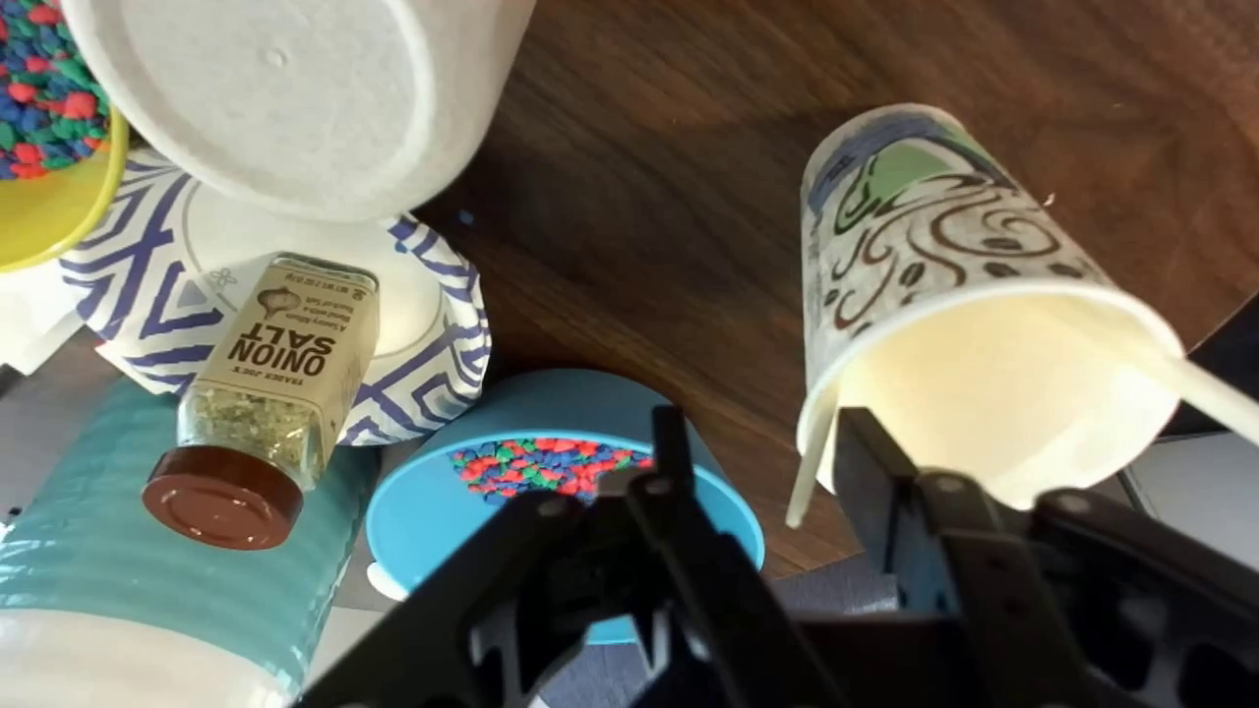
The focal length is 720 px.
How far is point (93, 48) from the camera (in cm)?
13.6
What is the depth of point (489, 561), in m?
0.104
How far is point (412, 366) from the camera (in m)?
0.318
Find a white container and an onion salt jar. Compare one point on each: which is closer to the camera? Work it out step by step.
White container: at (284, 88), depth: about 14.1 cm
Onion salt jar: at (279, 392), depth: about 25.0 cm
Depths: 14.1 < 25.0
Closer to the camera: white container
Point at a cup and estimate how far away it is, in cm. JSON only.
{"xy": [944, 236], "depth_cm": 16.8}
